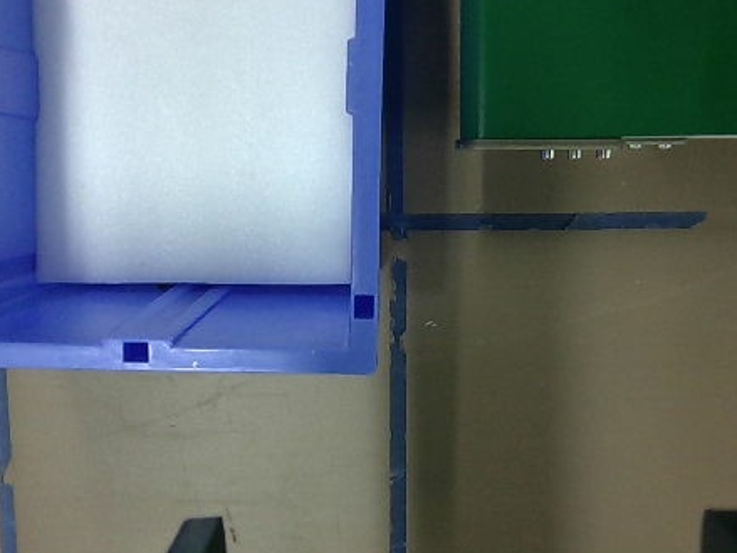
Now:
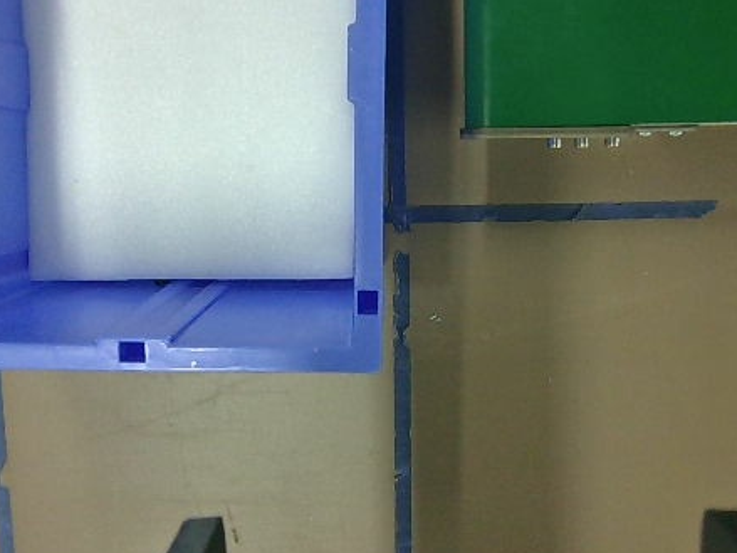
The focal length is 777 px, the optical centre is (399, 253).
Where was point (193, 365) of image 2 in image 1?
[195, 365]
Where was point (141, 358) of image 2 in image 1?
[145, 359]
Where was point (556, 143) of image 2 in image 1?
[549, 155]
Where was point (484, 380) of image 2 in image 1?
[478, 385]
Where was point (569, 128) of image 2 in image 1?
[562, 140]
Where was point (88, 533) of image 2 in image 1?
[89, 531]
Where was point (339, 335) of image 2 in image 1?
[337, 338]
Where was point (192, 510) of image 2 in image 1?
[192, 509]
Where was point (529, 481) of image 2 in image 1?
[522, 484]
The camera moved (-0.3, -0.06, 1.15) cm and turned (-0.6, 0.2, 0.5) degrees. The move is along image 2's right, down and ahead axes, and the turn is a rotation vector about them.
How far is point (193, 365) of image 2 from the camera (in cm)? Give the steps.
In image 1: (195, 365)
Lens distortion: small
Corrected for the turn = (195, 365) rotated by (0.6, -0.2, -0.5) degrees = (193, 359)
Parallax in y = 359 - 365 = -6 px, too small to triangulate
Depth ≈ 31.8 cm
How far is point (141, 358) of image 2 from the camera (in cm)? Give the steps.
In image 1: (145, 359)
Lens distortion: small
Corrected for the turn = (145, 359) rotated by (0.6, -0.2, -0.5) degrees = (143, 353)
Parallax in y = 353 - 358 = -5 px, too small to triangulate
Depth ≈ 31.9 cm
